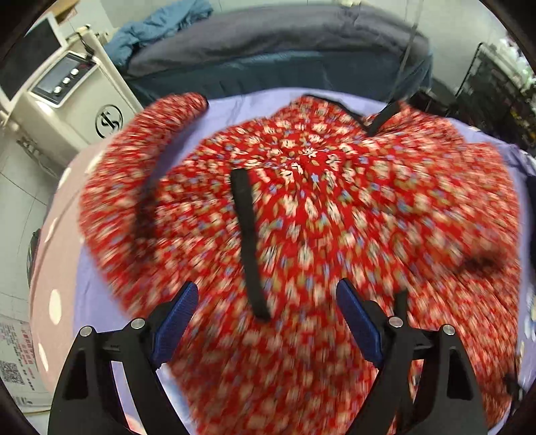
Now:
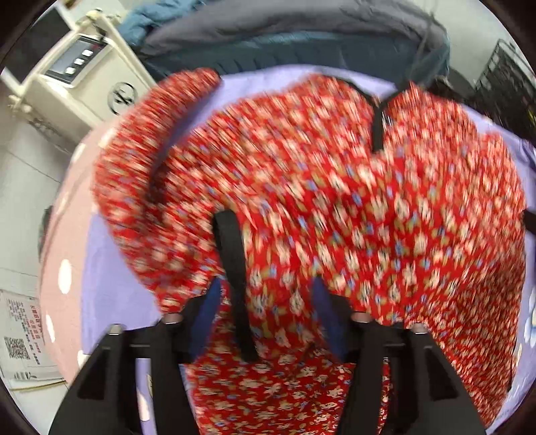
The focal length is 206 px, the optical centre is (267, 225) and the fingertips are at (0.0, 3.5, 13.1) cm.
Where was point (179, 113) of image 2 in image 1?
[165, 140]
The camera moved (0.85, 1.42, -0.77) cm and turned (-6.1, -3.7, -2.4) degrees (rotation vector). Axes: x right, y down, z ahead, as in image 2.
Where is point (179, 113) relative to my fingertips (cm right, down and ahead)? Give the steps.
In image 1: (165, 140)
Lens distortion: too large to triangulate
Depth ~ 24.7 cm
Right of the camera ~ -12.7 cm
Down from the camera ~ -16.1 cm
From the fingertips = (right, down, depth) - fingertips = (-12.7, -16.1, 24.7) - (0.0, 3.5, 13.1) = (-12.7, -19.6, 11.6) cm
Would closing now pinch that exact spot? no
